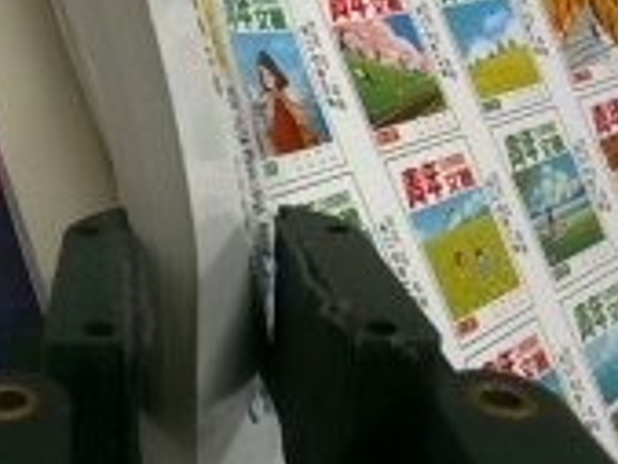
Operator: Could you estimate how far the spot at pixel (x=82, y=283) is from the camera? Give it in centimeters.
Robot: approximately 8.2 cm
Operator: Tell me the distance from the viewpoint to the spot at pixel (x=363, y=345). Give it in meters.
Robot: approximately 0.075 m
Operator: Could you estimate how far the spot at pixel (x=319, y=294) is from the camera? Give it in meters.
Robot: approximately 0.085 m
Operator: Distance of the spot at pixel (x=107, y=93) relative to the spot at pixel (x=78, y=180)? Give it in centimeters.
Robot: approximately 1.2 cm
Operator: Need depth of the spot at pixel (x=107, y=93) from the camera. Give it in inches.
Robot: approximately 4.0 in
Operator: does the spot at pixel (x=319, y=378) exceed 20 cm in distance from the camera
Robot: no
